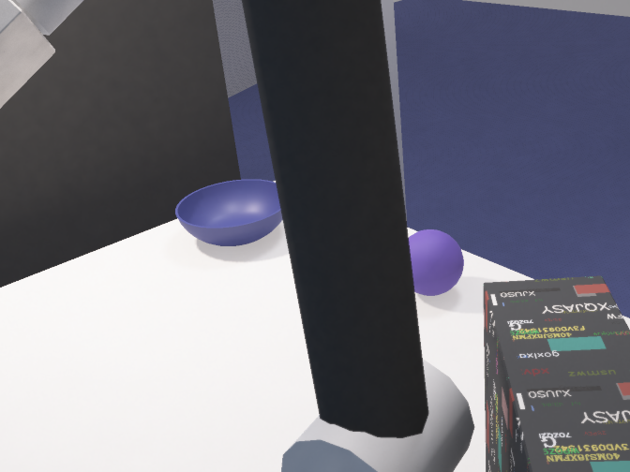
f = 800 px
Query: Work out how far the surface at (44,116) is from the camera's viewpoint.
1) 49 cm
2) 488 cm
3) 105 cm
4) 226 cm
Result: 3
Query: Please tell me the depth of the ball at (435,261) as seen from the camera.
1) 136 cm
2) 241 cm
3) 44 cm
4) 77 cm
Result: 4
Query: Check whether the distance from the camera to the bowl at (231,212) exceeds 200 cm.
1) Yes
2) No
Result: 2
